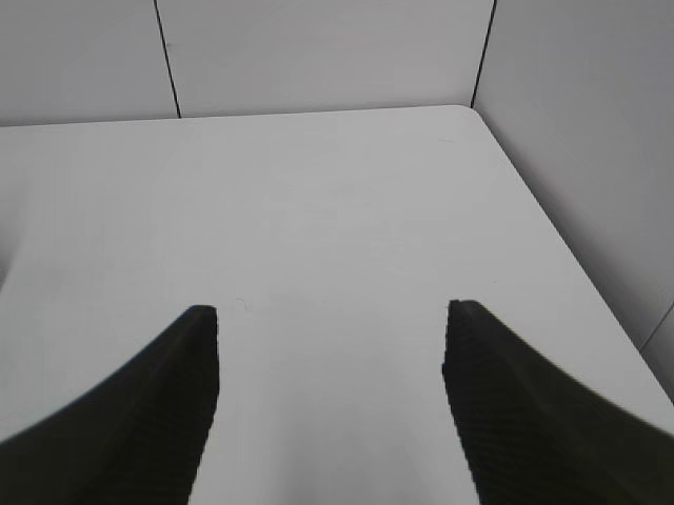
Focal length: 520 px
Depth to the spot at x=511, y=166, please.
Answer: Looks like 23.4 inches.
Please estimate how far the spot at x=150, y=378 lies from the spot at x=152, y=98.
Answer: The distance is about 23.9 inches.
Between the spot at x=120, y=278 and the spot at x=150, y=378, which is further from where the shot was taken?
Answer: The spot at x=120, y=278 is more distant.
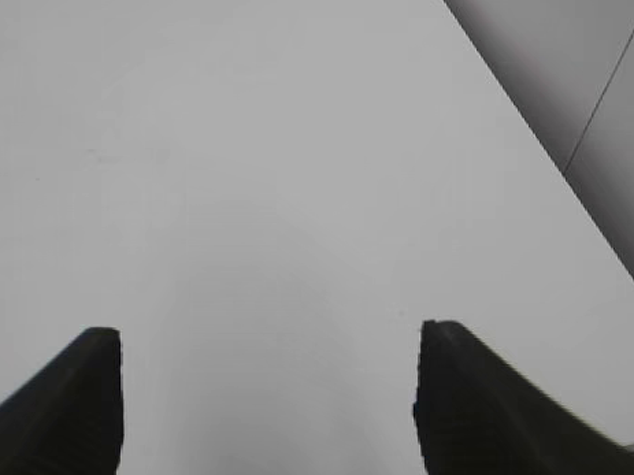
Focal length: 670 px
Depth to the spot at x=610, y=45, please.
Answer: Looks like 17.3 inches.
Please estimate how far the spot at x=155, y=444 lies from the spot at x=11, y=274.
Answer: The distance is about 5.6 inches.
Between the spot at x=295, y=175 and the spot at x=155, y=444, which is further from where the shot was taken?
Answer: The spot at x=295, y=175 is more distant.
